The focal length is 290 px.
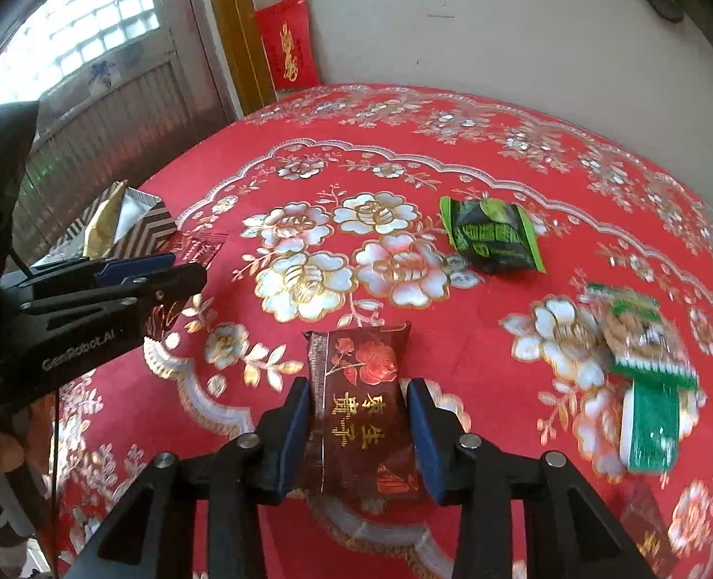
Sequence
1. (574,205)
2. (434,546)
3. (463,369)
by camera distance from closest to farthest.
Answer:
1. (434,546)
2. (463,369)
3. (574,205)

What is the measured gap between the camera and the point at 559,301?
0.145m

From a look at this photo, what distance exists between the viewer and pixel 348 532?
0.294ft

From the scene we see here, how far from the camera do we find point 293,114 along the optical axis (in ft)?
1.358

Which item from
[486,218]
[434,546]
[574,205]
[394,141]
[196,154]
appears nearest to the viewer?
[434,546]

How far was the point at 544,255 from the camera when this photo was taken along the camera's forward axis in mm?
168

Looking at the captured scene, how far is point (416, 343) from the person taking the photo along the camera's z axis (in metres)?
0.142

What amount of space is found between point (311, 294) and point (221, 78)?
2.373ft

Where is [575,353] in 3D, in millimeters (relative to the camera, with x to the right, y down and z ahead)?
(118, 32, 123)

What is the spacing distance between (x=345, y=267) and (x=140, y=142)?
0.640 metres

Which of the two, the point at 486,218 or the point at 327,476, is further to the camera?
the point at 486,218

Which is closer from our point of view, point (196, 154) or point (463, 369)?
point (463, 369)

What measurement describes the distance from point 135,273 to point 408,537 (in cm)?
19.9

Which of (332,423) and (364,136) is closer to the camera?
(332,423)

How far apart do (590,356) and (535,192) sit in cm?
15.5

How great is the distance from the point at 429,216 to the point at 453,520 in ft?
0.609

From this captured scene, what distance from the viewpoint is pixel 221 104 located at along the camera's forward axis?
1.926ft

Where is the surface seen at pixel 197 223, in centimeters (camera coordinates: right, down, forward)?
(-14.8, -6.3, 24.0)

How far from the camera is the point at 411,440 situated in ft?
0.320

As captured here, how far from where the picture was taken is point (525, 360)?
0.416ft

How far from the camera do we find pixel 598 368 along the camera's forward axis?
0.114 meters

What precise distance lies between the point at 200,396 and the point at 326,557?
0.105 metres

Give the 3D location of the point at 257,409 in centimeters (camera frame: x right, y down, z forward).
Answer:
(-4.9, 5.8, 13.0)
